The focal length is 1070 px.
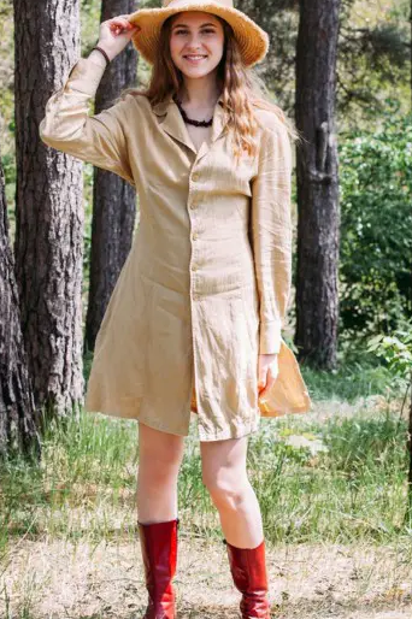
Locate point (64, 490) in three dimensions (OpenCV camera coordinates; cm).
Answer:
(-66, 84, 496)

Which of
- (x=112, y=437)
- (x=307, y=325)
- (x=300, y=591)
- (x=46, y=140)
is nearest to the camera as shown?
(x=46, y=140)

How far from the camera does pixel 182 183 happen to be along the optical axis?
3.45 metres

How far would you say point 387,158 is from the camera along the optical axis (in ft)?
45.3

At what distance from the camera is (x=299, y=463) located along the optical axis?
5659 mm

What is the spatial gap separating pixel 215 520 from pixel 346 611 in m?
0.93

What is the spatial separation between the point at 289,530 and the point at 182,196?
6.06 feet

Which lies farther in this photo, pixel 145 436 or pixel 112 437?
pixel 112 437

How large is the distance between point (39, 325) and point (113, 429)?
2.44 ft

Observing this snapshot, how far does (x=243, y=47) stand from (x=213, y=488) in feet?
4.86

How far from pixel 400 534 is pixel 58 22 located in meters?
3.42

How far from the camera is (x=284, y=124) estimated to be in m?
3.59

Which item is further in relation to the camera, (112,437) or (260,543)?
(112,437)

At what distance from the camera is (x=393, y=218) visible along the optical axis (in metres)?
13.7

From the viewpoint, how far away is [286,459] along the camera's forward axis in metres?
5.63

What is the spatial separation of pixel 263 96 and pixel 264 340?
83cm

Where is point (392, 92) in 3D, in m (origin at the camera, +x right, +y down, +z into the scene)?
(3.34, -3.90, 19.17)

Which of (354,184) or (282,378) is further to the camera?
(354,184)

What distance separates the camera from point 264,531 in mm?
4615

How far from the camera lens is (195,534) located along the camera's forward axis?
4.66m

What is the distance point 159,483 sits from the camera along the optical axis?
143 inches

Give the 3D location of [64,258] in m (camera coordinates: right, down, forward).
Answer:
(-0.82, -0.29, 6.15)

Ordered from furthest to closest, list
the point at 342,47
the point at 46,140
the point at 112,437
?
the point at 342,47 > the point at 112,437 > the point at 46,140
